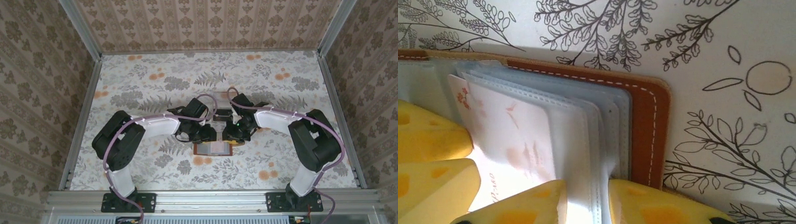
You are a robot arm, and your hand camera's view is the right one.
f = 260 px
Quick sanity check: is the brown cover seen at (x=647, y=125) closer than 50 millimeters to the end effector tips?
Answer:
Yes
